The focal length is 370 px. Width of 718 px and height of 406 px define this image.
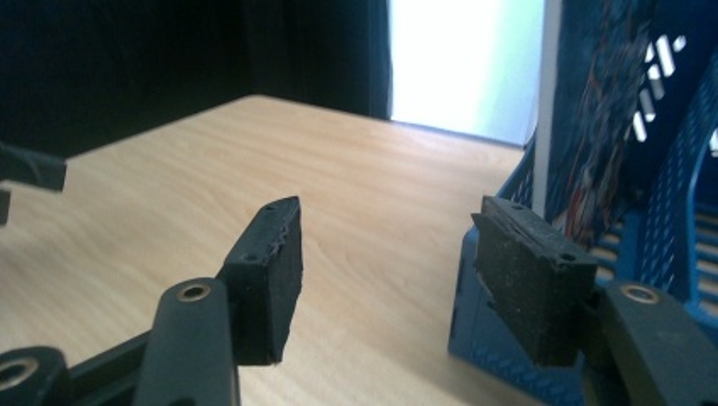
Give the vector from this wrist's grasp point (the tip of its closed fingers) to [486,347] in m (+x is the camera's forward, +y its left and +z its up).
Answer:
(0.084, -0.061, -0.069)

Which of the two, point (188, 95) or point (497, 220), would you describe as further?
point (188, 95)

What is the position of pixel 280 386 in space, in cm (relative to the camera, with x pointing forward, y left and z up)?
(20.5, 4.3, -10.3)

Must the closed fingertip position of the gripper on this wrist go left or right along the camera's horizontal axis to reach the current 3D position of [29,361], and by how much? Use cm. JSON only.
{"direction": "left", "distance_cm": 5.7}

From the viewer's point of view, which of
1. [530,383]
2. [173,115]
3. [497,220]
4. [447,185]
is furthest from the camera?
[173,115]

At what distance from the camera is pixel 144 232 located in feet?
1.100

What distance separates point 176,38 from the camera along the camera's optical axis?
1.216 m

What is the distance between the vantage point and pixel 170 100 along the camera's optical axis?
1.262 meters

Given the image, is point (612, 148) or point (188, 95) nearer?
point (612, 148)

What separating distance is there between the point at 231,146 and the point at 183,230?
0.187 m

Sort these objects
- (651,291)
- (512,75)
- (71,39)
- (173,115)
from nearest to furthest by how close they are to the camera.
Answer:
(651,291), (71,39), (173,115), (512,75)

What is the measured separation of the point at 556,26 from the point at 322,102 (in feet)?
5.058

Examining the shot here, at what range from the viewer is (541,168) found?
0.611 feet

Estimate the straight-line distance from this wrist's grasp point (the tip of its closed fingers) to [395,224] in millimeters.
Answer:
217

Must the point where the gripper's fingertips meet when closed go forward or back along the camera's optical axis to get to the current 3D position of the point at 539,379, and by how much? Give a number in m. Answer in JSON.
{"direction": "forward", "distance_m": 0.073}

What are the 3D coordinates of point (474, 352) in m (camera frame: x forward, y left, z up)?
(0.204, -0.066, -0.083)

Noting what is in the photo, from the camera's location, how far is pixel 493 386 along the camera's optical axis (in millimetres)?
199

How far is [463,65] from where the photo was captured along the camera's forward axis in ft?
5.465

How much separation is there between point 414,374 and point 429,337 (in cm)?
2.7

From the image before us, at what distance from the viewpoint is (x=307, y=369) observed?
0.214 m

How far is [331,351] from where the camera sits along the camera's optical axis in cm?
22.3

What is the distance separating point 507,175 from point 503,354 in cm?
24.3

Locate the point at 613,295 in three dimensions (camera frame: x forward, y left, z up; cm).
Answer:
(6.4, -4.5, -1.6)

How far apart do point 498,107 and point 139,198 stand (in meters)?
1.615

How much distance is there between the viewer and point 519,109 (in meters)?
1.631

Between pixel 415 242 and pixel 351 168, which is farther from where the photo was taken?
pixel 351 168

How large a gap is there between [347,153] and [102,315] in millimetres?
297
